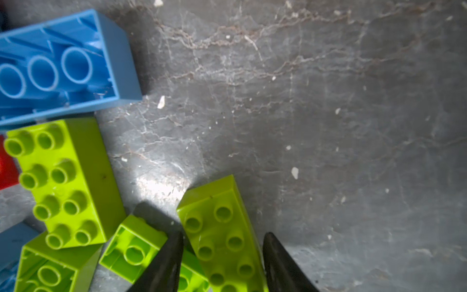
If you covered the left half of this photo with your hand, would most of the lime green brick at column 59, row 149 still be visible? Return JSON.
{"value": "no"}

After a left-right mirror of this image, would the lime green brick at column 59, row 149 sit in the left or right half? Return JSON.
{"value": "right"}

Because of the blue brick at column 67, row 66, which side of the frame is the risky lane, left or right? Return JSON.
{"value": "left"}

